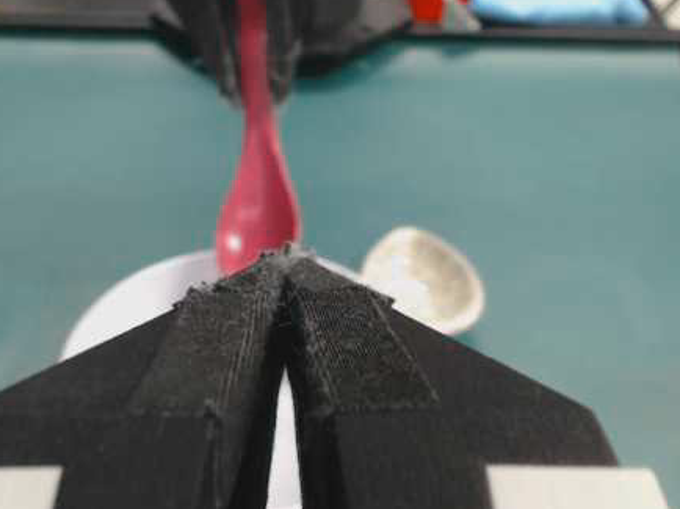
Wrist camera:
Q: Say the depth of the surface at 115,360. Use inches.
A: 2.7 in
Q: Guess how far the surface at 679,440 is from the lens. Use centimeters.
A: 48.4 cm
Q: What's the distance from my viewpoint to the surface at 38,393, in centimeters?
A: 6.3 cm
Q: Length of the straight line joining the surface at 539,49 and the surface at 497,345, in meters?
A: 0.355 m
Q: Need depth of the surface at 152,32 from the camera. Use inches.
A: 30.3 in
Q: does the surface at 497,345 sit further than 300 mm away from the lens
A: yep
